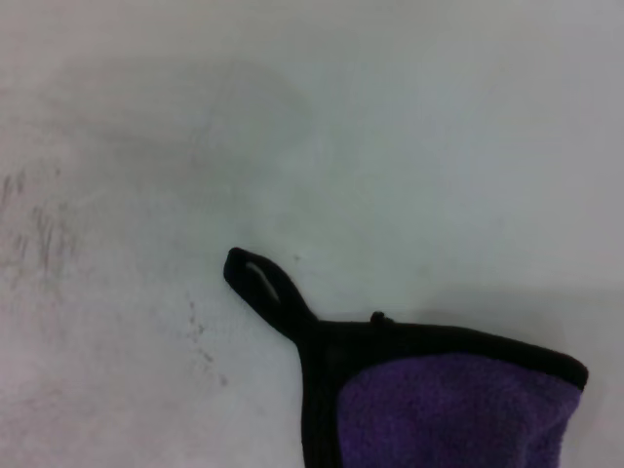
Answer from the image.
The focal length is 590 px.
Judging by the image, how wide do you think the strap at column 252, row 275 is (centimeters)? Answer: I'd put it at 1.9 cm.
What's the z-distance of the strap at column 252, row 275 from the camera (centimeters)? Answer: Roughly 24.0 cm.
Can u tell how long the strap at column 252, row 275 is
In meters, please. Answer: close to 0.048 m
